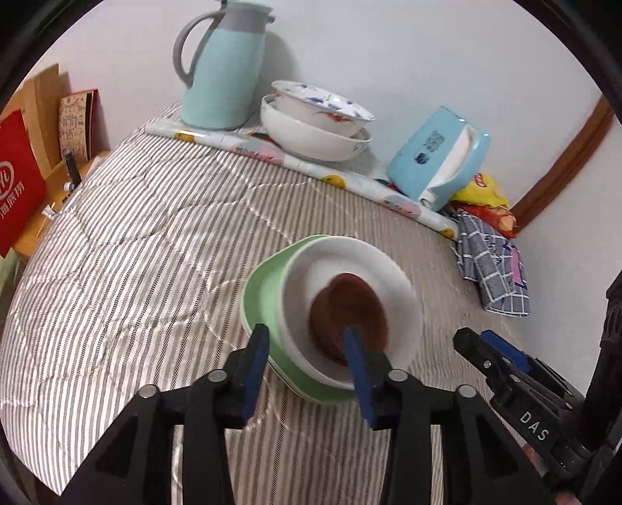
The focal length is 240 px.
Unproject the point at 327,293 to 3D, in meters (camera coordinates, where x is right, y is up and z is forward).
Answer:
(0.014, -0.016, 0.167)

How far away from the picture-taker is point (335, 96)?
1.234ft

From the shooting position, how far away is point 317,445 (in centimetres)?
17.0

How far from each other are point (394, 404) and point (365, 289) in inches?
5.13

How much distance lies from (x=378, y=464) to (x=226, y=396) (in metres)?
0.208

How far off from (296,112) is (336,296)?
0.269m

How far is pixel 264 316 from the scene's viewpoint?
7.23 inches

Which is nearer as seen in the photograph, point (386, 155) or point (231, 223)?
point (231, 223)

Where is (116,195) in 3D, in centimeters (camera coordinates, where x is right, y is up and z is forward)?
(-23.9, 9.4, 21.8)

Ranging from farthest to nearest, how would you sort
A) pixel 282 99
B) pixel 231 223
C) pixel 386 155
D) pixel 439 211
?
pixel 386 155, pixel 439 211, pixel 282 99, pixel 231 223

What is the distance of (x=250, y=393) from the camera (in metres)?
0.077

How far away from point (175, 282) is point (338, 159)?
0.940ft

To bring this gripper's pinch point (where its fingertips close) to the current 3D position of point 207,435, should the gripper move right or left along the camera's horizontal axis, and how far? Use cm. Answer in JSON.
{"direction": "left", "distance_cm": 2.7}

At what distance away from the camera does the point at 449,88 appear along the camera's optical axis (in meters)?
0.326

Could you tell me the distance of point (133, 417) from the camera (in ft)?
0.164

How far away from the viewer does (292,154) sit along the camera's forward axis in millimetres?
335

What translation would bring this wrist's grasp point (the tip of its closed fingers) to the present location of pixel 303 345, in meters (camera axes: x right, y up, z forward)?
(-0.002, -0.014, 0.022)

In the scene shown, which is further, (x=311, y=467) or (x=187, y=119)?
(x=187, y=119)

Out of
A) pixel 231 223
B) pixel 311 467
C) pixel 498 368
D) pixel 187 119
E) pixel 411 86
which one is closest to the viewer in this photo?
pixel 498 368

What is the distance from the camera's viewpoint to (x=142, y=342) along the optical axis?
16.4 cm

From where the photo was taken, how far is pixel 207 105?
0.291 metres

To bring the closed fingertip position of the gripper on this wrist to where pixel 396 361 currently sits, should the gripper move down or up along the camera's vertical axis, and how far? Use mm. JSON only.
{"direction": "down", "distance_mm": 35}

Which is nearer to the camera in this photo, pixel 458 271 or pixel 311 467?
pixel 311 467

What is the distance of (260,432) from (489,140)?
18.89 inches

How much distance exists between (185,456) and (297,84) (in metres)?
0.503

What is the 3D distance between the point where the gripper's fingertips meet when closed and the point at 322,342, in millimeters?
33

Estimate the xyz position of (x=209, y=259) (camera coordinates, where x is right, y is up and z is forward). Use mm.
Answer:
(-99, 11, 227)
